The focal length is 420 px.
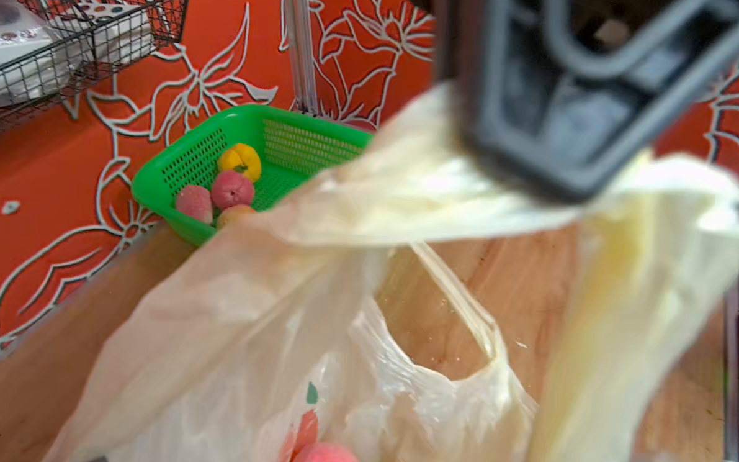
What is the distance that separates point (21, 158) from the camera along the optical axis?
0.445 m

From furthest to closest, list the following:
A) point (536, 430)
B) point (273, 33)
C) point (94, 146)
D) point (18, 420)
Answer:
point (273, 33) → point (94, 146) → point (18, 420) → point (536, 430)

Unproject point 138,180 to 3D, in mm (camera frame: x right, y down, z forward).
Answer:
(-322, -66, 541)

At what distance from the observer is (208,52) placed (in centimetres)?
65.2

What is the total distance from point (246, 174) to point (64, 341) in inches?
13.15

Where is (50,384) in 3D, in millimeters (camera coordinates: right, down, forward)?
(-370, 166, 436)

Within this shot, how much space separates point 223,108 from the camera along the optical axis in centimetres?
71.9

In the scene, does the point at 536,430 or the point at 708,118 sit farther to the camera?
the point at 708,118

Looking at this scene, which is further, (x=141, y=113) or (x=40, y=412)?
(x=141, y=113)

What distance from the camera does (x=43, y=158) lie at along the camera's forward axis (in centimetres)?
46.9

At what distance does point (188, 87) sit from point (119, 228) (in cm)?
23.6

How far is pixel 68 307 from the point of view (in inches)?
20.06

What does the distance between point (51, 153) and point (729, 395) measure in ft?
2.571

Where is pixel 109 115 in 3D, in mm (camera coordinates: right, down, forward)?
(-358, -148, 532)

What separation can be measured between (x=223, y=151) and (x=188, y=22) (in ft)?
0.616

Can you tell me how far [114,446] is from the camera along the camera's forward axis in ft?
0.279

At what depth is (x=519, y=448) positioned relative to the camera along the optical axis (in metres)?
0.289

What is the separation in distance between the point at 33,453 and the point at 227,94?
1.842 feet

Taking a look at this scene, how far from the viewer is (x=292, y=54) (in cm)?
85.2

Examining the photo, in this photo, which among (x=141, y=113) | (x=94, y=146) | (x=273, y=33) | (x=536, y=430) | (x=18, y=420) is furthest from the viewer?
(x=273, y=33)

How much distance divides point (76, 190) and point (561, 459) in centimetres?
62.2

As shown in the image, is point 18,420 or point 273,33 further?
point 273,33

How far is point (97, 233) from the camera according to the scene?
560 millimetres
